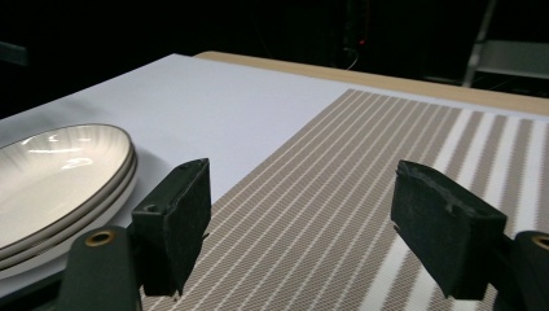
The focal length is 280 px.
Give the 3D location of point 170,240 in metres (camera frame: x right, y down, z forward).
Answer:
(-0.025, 0.020, 0.067)

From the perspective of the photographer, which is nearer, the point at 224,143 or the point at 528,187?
the point at 528,187

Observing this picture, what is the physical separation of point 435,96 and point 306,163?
23.6cm

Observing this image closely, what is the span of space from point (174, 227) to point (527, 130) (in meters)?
0.38

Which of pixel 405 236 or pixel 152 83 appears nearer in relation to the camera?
pixel 405 236

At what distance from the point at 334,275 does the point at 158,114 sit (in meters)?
0.36

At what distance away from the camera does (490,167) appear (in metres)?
0.26

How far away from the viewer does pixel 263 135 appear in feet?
1.16

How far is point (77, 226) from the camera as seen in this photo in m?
0.21

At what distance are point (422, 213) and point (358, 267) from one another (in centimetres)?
13.4

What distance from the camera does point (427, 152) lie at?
0.29m

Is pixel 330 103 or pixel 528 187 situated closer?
pixel 528 187

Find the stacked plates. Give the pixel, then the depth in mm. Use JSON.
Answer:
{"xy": [57, 175], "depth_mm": 314}

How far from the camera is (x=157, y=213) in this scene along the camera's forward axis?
0.07m

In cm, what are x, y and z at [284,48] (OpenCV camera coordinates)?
(5.4, -56.3, 148.5)

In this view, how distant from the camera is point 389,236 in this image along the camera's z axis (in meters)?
0.22

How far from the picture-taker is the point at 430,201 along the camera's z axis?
0.256 feet

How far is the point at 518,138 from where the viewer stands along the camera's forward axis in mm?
290
